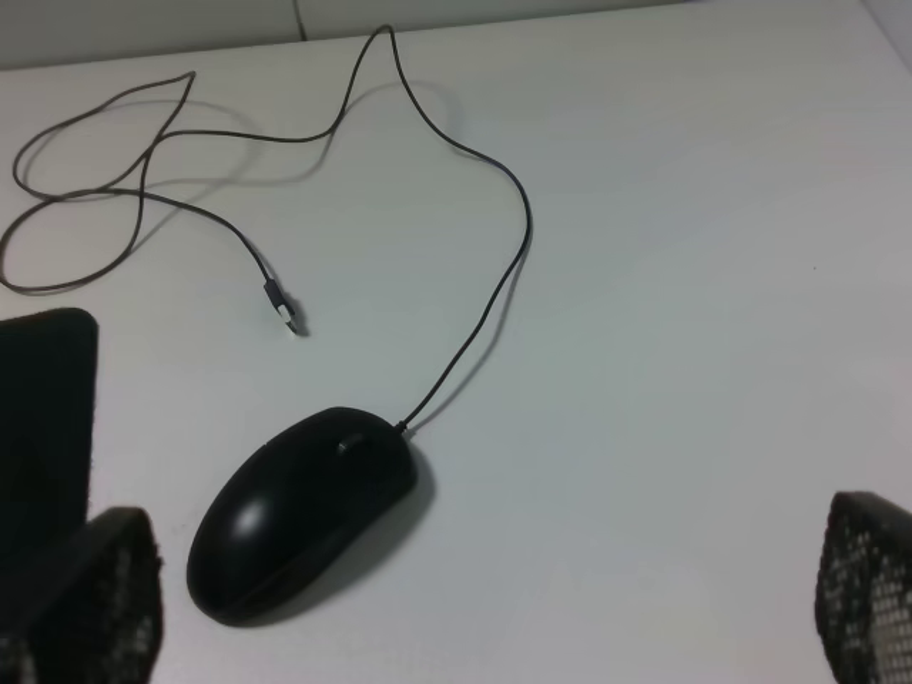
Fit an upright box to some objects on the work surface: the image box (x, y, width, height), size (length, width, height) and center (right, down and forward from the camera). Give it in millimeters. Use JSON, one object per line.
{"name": "black computer mouse", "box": [187, 408, 231, 216], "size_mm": [108, 54, 41], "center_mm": [-69, 76, 385]}

